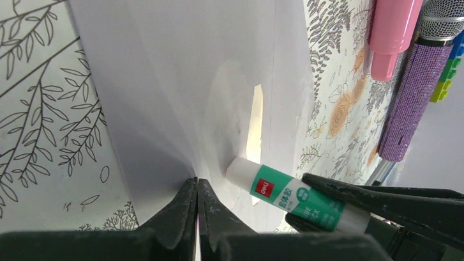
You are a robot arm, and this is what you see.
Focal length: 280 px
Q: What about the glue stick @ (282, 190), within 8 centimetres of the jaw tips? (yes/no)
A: yes
